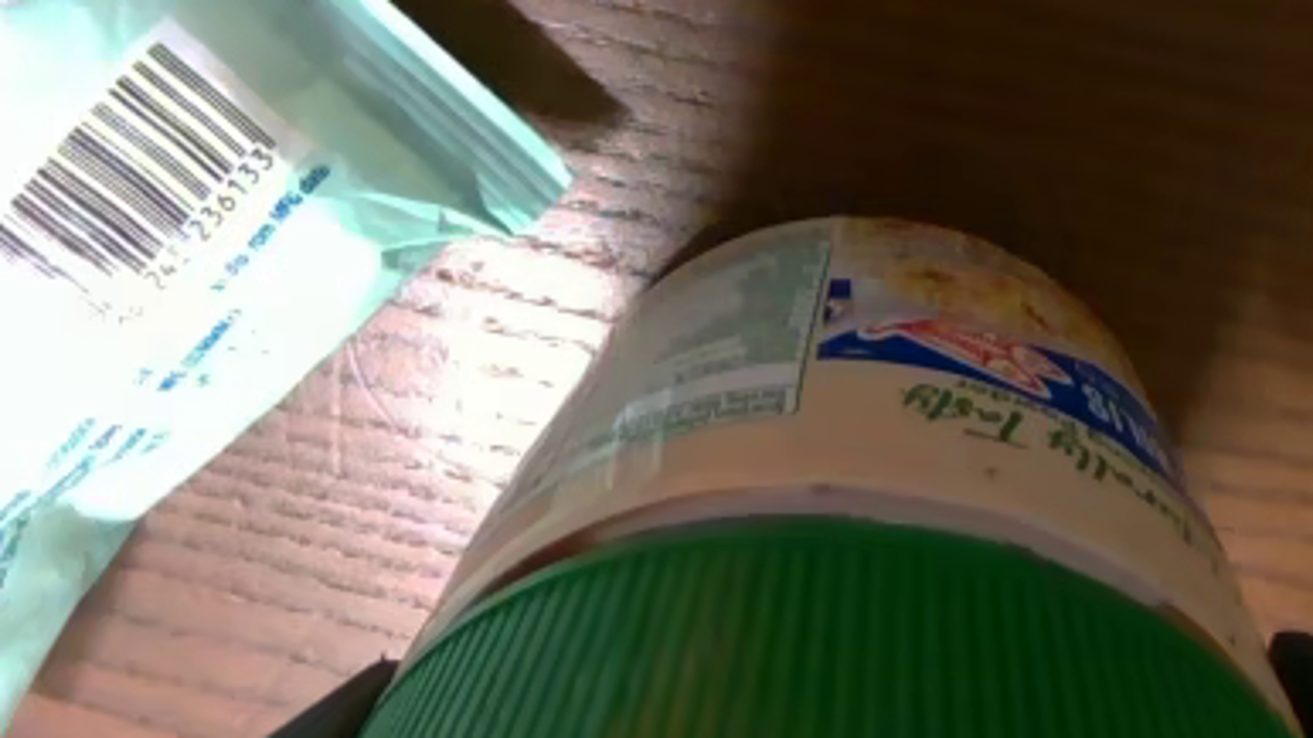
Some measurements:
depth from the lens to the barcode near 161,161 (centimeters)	9.5
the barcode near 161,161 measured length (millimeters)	22
